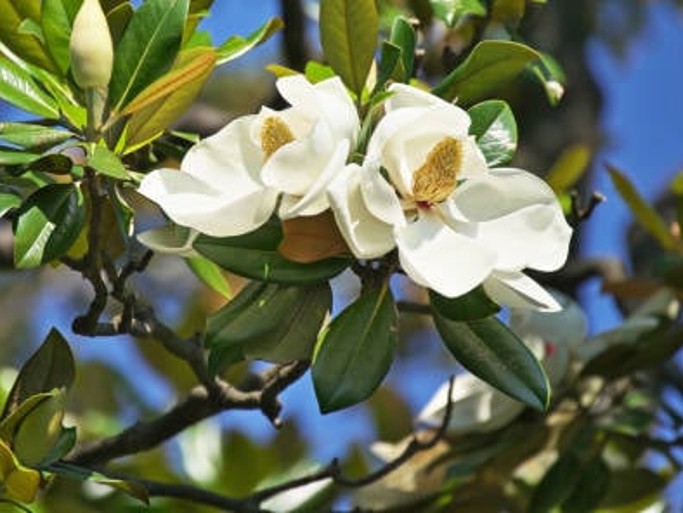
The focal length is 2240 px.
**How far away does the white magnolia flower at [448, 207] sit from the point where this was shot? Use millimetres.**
1671 mm or so.

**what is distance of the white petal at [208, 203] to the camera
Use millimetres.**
Looks like 1665 mm.

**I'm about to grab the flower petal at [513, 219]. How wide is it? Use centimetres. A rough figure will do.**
7 cm

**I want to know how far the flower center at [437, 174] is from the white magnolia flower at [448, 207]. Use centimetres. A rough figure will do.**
The distance is about 3 cm.

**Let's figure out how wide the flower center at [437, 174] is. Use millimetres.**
28 mm

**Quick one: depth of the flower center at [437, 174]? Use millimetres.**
Roughly 1664 mm.

